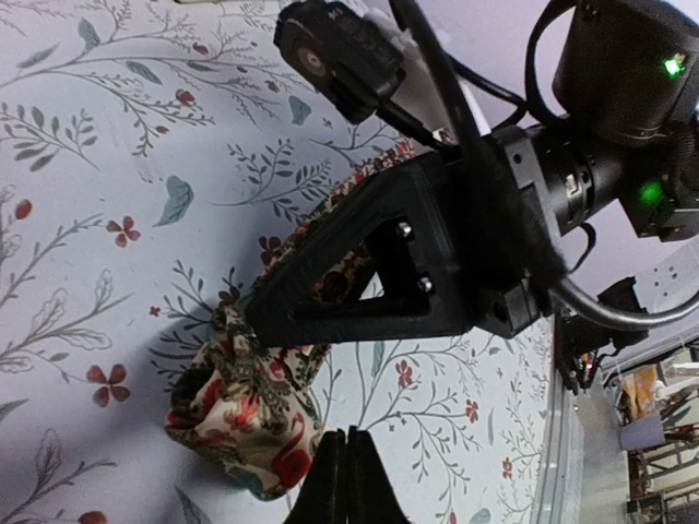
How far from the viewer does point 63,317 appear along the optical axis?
0.297 feet

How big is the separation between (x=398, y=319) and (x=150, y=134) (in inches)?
5.12

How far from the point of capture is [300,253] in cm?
12.8

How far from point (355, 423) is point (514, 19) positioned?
70.1 centimetres

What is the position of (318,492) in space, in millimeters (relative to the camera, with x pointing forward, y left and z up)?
(64, 6, -47)

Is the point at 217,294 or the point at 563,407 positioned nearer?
the point at 217,294

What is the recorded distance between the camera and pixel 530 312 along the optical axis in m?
0.113

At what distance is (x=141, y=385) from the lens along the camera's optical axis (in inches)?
3.94

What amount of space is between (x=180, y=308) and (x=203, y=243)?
1.19 inches

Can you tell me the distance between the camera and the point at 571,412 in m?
0.387

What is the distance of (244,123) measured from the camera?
192 millimetres

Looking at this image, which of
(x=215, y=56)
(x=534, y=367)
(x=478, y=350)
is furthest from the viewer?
(x=534, y=367)

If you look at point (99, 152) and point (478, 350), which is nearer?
point (99, 152)

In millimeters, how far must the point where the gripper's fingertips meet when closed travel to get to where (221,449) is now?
35

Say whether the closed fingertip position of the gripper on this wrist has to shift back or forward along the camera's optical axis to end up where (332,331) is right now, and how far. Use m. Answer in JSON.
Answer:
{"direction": "forward", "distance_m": 0.037}

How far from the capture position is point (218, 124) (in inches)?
6.96

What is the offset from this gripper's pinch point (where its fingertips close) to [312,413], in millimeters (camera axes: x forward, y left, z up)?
(19, 11, 2)

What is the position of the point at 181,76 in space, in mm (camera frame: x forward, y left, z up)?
(171, 88, 97)

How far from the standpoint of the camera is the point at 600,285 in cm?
64.9

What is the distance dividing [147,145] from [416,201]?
11.4cm

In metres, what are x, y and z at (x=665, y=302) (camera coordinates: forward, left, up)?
(0.333, -0.386, -0.056)

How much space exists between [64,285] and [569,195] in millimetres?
190

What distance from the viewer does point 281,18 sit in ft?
0.385

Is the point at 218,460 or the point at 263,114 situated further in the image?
the point at 263,114

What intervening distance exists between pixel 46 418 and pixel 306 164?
184 mm

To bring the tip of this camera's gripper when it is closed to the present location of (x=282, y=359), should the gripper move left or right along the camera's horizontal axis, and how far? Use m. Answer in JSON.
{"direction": "left", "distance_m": 0.024}

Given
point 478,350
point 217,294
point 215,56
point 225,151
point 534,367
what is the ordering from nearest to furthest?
1. point 217,294
2. point 225,151
3. point 215,56
4. point 478,350
5. point 534,367
